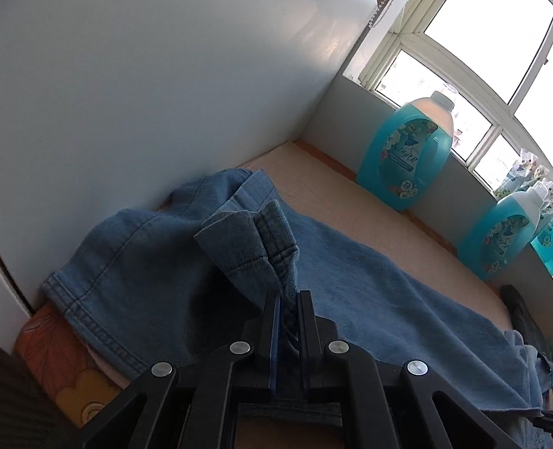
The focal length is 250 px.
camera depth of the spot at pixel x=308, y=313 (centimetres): 10.2
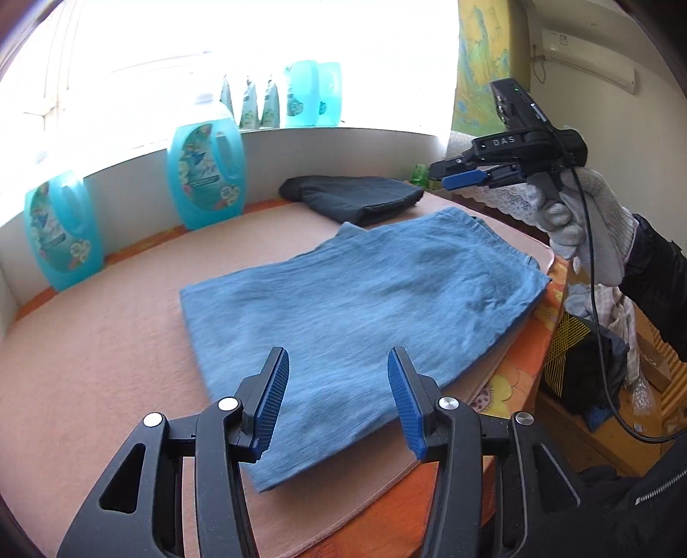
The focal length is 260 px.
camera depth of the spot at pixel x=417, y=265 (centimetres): 32.3
